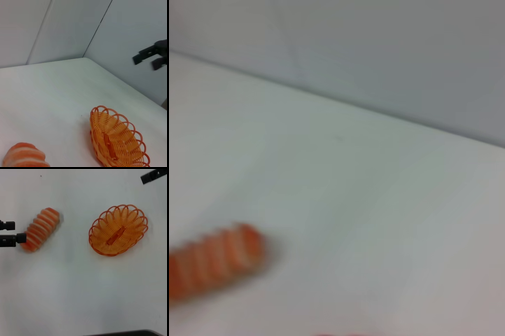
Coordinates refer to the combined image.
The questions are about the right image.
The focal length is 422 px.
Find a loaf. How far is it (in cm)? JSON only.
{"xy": [194, 266], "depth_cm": 41.3}
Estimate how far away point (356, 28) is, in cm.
45.6
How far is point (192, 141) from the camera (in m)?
0.609
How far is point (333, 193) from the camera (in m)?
0.472
